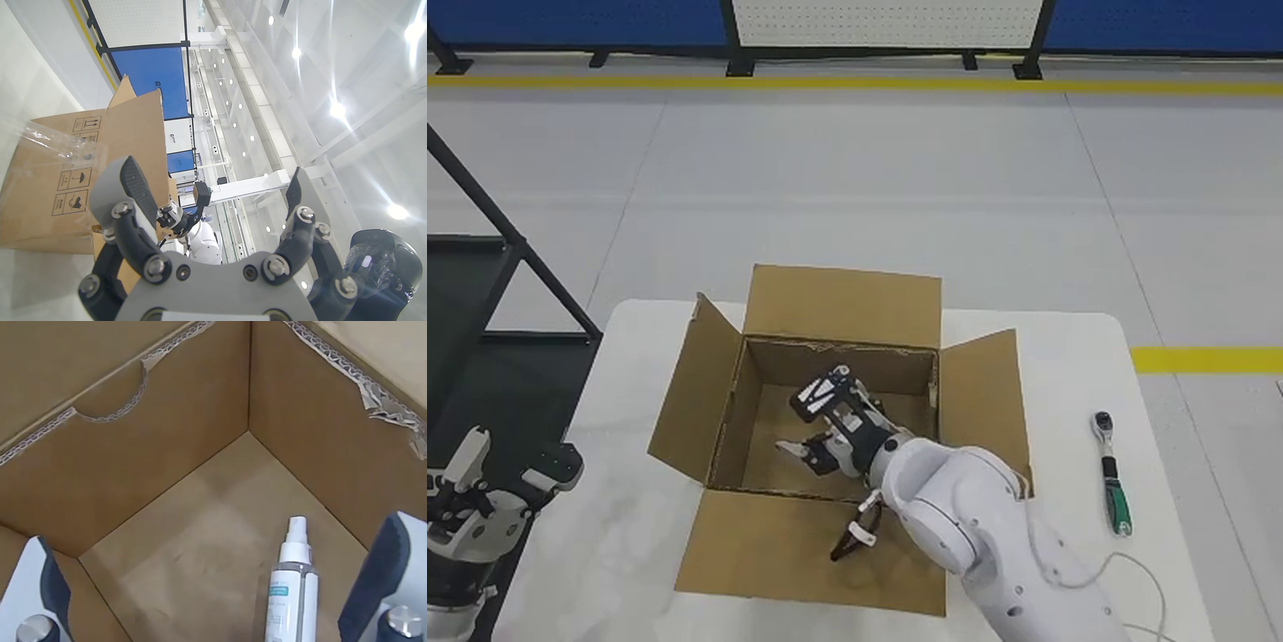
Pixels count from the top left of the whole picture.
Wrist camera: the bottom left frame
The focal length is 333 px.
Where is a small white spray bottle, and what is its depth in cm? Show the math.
Position in the image: (291, 609)
Edge pixels: (267, 602), (317, 604)
Size in pixels = sqrt((317 - 267)**2 + (604 - 602)**2) = 50 px
Actual size ~ 3.9 cm
Distance = focal length * actual size / size in pixels = 333 * 3.9 / 50 = 26.0 cm
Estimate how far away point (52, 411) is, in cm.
18.8
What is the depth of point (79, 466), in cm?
22.9
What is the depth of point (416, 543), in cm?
8.6
